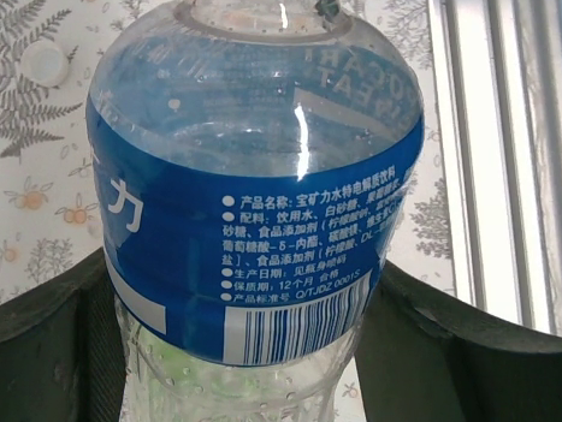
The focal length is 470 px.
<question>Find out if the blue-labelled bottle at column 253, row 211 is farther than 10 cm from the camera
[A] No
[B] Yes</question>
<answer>[A] No</answer>
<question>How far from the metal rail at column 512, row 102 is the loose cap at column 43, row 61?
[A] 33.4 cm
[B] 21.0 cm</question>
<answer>[A] 33.4 cm</answer>
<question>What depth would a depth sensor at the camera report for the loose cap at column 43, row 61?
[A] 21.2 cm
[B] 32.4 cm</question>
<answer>[B] 32.4 cm</answer>
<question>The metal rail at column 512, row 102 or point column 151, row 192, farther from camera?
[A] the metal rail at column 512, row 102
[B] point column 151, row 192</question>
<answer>[A] the metal rail at column 512, row 102</answer>
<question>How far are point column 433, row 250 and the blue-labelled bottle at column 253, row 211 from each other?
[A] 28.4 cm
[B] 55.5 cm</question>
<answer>[A] 28.4 cm</answer>
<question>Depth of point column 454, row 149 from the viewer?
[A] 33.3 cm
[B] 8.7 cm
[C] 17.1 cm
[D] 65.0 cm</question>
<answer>[A] 33.3 cm</answer>
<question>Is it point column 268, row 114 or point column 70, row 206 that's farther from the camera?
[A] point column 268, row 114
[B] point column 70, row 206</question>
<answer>[B] point column 70, row 206</answer>
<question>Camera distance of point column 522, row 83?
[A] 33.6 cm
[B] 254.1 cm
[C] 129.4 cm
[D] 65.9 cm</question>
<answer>[A] 33.6 cm</answer>
